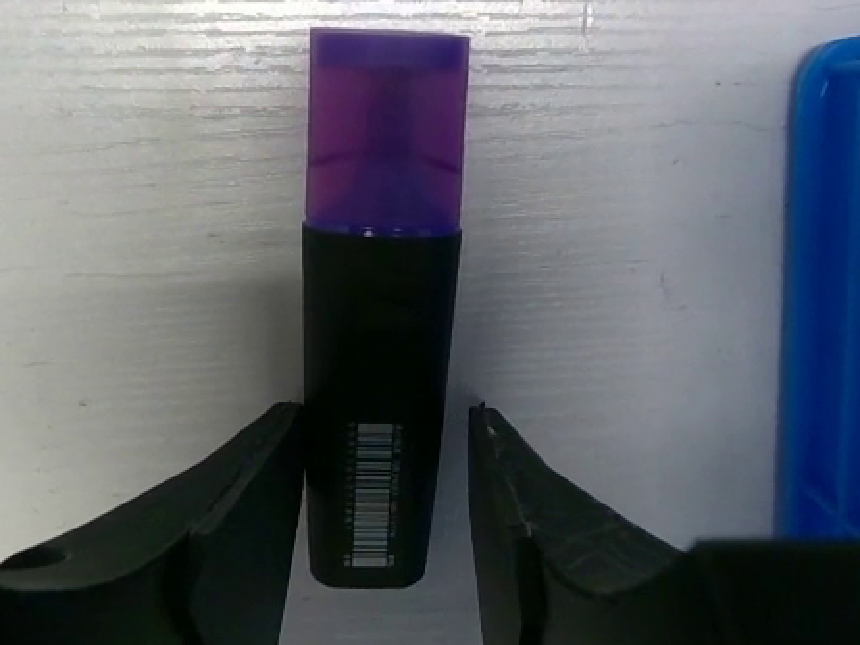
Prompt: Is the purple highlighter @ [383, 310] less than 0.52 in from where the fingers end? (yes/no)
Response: no

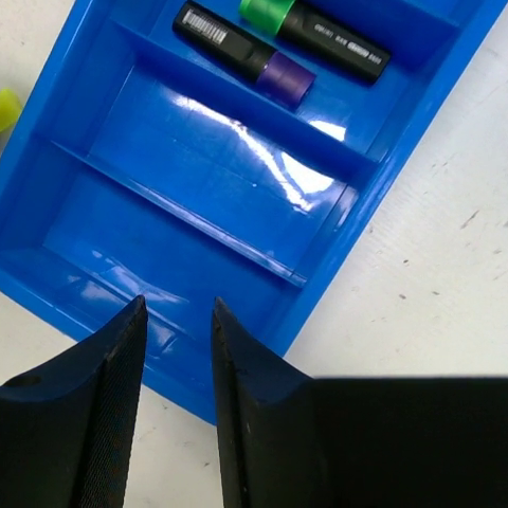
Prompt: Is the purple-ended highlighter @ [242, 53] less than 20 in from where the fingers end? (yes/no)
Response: yes

